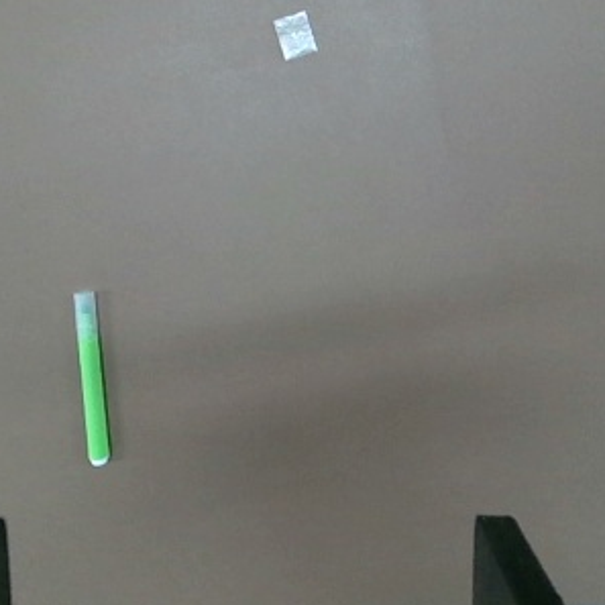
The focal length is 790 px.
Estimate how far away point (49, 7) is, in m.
0.568
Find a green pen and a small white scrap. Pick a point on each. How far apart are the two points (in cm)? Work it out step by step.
Green pen: pixel (90, 377), depth ≈ 58.8 cm
Small white scrap: pixel (294, 35), depth ≈ 56.4 cm
Gap in the image plane ≈ 29.1 cm
Depth gap = 58.8 - 56.4 = 2.4 cm
Distance = sqrt(gap in the image plane^2 + depth gap^2) = sqrt(29.1^2 + 2.4^2) = 29.2 cm
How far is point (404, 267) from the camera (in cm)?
57.6
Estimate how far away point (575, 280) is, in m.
0.572
